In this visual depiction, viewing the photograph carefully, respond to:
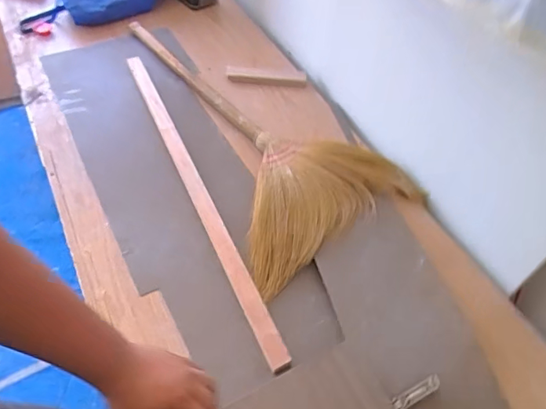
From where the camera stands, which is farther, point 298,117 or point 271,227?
point 298,117

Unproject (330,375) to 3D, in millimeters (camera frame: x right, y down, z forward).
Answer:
(78, 231, 608)

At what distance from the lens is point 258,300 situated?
0.693 meters

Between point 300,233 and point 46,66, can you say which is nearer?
point 300,233

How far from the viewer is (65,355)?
427 mm

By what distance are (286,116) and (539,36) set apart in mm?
535

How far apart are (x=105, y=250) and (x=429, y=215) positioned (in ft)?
1.870

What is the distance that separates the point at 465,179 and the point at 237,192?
1131 millimetres

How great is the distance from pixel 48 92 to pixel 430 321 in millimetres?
912

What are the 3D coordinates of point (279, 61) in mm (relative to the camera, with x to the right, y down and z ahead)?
(17, -360, 1133)

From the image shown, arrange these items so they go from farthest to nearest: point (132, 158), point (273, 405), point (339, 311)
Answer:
point (132, 158) > point (339, 311) > point (273, 405)

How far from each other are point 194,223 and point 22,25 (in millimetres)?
824

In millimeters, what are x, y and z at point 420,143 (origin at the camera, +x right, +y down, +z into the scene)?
(569, -236, 1733)

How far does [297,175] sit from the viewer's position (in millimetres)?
819

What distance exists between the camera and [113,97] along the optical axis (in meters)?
1.037

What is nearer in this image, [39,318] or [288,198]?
[39,318]

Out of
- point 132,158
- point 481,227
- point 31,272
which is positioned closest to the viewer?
point 31,272

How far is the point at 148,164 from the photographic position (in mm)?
924

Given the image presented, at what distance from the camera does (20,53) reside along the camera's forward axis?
1100mm

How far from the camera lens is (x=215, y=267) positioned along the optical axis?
0.736 metres

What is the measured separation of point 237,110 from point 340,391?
0.607 m

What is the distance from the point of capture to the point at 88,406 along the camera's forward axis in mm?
1171

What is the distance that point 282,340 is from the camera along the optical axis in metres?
0.658
